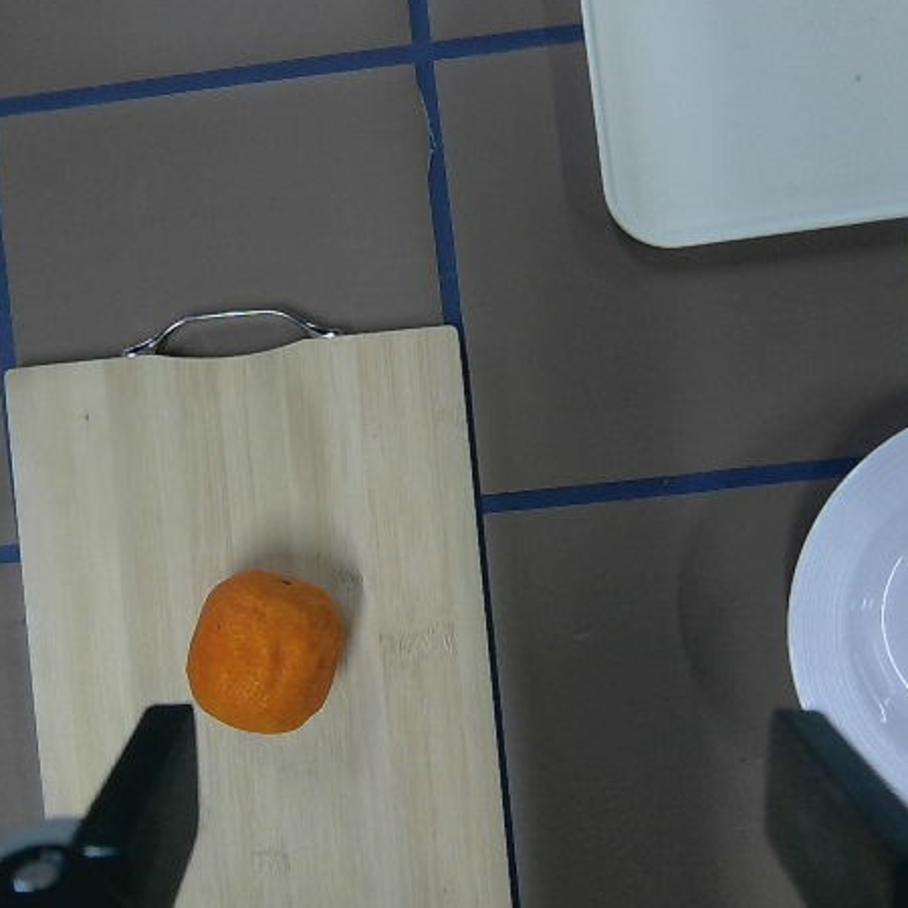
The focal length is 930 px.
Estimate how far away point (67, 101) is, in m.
0.501
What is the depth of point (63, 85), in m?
0.501
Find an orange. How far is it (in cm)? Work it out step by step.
Position in the image: (265, 650)
Opposite edges: (243, 730), (285, 578)
Apparent size = √((285 − 243)² + (730 − 578)²) = 158 px
True size ≈ 7.2 cm
Depth = focal length × true size ÷ apparent size = 930 × 7.2 ÷ 158 = 42.4 cm
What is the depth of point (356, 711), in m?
0.488
